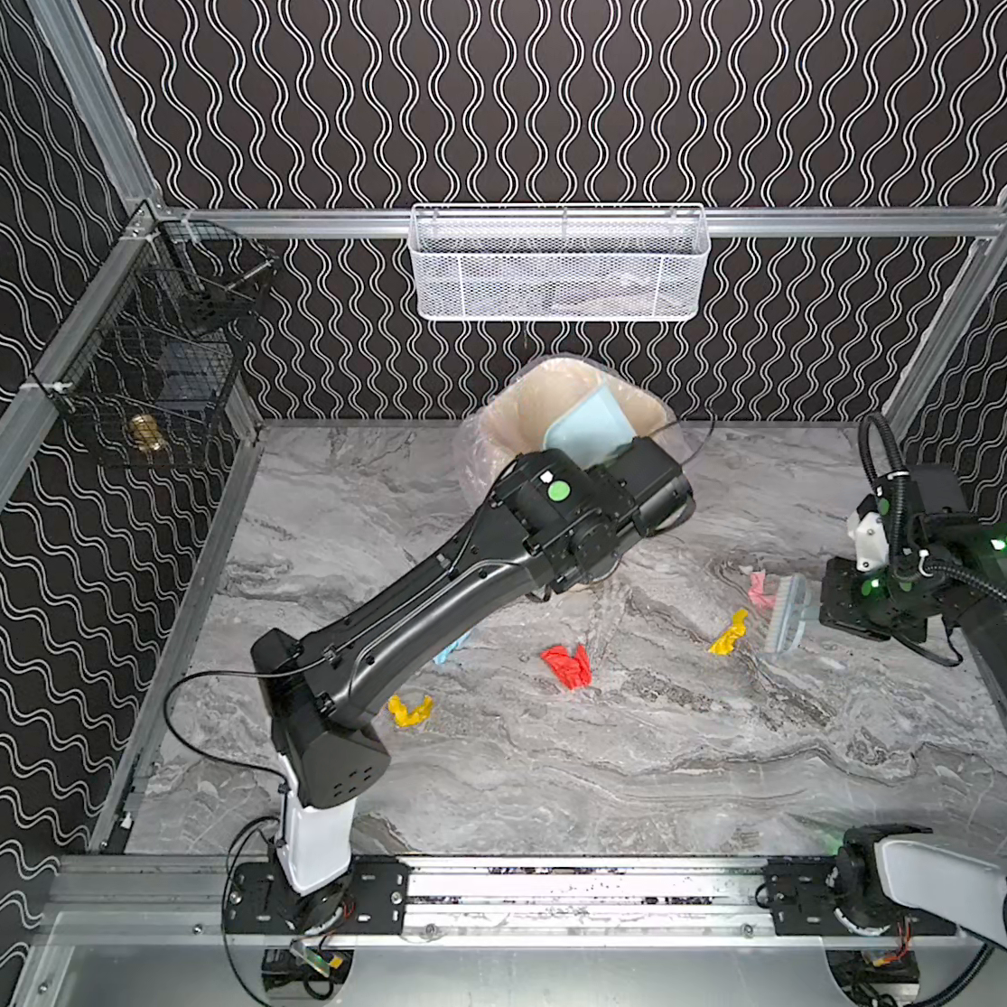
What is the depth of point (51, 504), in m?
0.758
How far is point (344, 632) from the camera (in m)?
0.457
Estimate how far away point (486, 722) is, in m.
0.894
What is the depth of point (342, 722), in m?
0.444
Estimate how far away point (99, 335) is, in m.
0.784
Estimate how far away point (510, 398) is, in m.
0.911
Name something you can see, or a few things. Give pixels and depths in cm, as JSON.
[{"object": "black wire basket", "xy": [151, 367], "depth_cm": 94.1}, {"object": "red paper scrap", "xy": [573, 668], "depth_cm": 91.1}, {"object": "white wire mesh basket", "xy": [542, 264], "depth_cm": 104.4}, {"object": "aluminium base rail", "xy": [94, 900], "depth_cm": 77.1}]
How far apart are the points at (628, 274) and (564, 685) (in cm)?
58.3
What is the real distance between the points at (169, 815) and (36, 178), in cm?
75.0
